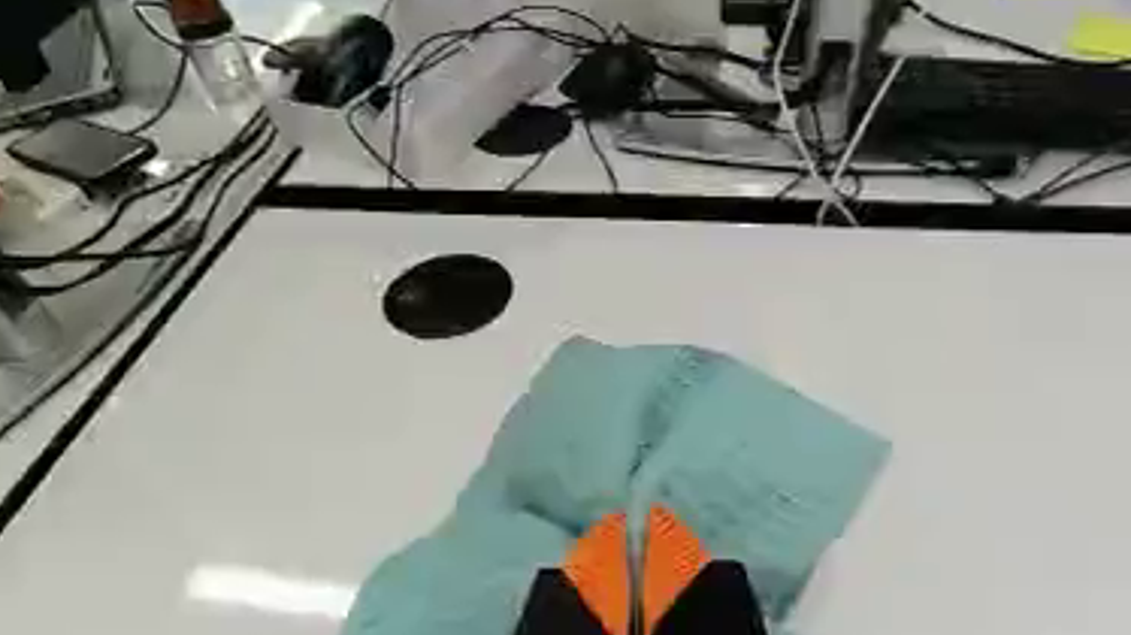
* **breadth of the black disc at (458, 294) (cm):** 8.5
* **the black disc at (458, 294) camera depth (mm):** 484
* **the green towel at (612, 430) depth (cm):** 21.2
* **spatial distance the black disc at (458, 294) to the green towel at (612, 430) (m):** 0.306
